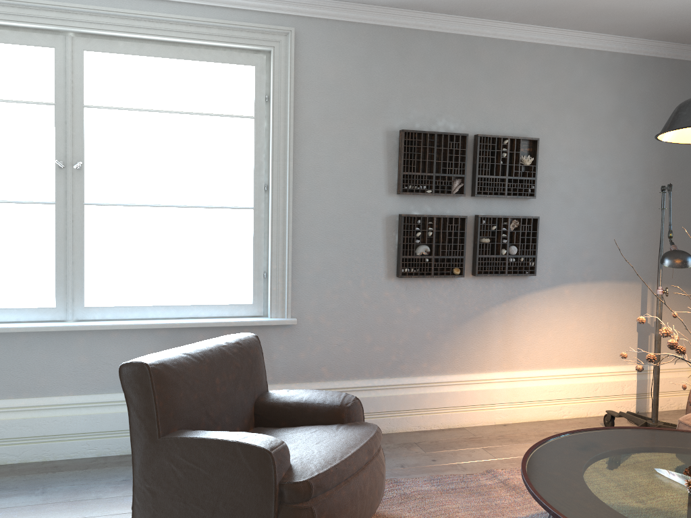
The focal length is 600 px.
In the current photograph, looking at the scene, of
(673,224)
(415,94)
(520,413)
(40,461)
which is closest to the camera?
(40,461)

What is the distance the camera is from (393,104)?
12.8 feet

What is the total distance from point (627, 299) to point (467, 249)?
1378 millimetres

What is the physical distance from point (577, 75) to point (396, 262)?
1.89 metres

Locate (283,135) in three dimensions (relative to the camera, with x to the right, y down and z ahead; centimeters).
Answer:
(-38, -73, 368)

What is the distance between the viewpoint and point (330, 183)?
380 cm

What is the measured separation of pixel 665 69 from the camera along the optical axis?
4454 mm

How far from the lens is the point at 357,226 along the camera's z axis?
3.86 m

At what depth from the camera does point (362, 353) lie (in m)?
3.91

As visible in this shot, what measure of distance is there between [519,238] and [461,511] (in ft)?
6.48

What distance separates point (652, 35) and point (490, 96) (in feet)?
4.16

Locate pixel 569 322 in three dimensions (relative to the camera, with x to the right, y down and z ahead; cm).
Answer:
(162, 48, 433)

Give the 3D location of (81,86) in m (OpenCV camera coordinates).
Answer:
(-1.51, -0.96, 3.41)

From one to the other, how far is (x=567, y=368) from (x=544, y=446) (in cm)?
212

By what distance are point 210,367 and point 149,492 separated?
55 cm

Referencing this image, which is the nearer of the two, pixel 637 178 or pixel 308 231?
pixel 308 231

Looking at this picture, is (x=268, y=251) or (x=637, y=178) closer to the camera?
(x=268, y=251)

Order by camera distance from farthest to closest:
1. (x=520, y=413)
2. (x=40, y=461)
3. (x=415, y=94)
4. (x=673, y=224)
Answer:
(x=673, y=224) > (x=520, y=413) > (x=415, y=94) > (x=40, y=461)

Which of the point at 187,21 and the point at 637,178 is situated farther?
the point at 637,178

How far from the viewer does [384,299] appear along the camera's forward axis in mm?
3932

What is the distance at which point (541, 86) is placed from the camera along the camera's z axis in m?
4.18

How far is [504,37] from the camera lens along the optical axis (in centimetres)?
407

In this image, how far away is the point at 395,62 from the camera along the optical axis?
3877 millimetres
